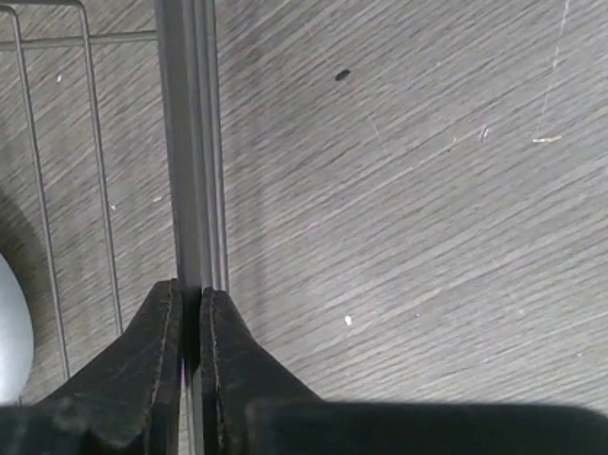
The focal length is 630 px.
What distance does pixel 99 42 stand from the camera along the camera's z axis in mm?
239

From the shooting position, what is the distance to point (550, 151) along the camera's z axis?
22.0 cm

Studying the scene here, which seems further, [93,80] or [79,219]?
[79,219]

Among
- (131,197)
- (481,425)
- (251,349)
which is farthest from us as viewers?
(131,197)

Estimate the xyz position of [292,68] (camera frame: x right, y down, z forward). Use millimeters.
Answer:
(-5, -57, 228)

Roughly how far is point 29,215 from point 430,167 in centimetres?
17.4

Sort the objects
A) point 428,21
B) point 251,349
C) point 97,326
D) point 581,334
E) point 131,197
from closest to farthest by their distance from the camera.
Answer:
point 251,349 < point 428,21 < point 581,334 < point 131,197 < point 97,326

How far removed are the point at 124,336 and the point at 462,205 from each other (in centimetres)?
15.4

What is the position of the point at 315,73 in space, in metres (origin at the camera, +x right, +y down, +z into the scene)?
(0.003, -0.055, 0.227)

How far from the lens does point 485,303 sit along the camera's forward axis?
240mm

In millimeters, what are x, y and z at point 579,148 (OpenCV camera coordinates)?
(87, -25, 218)

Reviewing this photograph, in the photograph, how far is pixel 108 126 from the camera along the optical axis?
25.0 cm

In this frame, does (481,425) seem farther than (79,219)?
No

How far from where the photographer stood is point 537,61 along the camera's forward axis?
213 mm

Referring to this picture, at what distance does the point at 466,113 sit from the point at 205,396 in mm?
164

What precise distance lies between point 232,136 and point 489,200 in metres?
0.095

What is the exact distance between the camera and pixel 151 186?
0.253 m

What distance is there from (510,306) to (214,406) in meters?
0.179

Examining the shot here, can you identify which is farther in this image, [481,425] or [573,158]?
[573,158]

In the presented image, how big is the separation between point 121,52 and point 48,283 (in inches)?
4.49

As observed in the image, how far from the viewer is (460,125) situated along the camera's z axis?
22.3 cm

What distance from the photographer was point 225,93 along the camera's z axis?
0.236m

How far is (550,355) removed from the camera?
0.241 m
